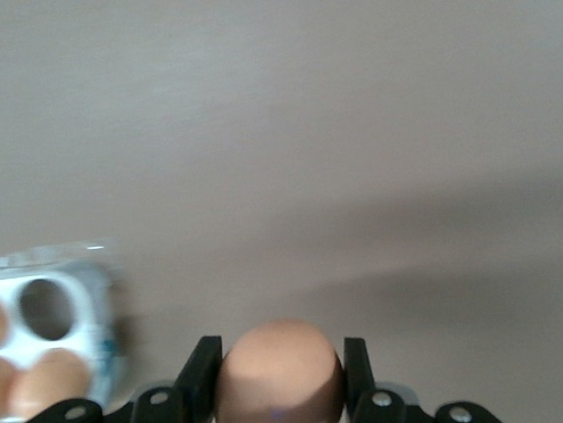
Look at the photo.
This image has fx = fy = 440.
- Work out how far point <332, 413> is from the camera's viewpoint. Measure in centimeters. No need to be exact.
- 14 centimeters
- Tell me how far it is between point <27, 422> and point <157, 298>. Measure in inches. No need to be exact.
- 8 inches
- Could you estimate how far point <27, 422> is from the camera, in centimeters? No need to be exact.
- 11 centimeters
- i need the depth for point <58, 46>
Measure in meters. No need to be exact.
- 0.29 meters
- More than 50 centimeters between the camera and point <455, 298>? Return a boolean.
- false
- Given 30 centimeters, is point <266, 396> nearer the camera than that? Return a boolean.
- true
